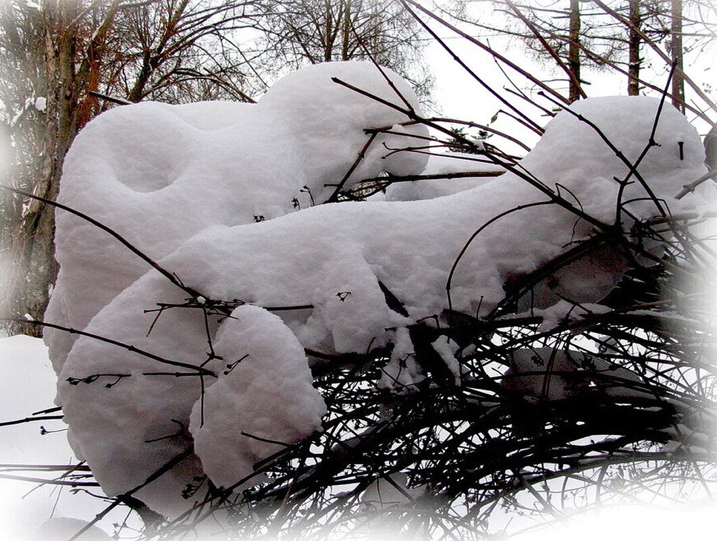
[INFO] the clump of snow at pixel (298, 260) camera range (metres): 1.5
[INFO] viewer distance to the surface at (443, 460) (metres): 1.5
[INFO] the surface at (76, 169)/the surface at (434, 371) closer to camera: surface at (434, 371)
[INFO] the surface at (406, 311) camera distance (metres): 1.4
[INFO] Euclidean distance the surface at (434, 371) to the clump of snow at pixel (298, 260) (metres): 0.4
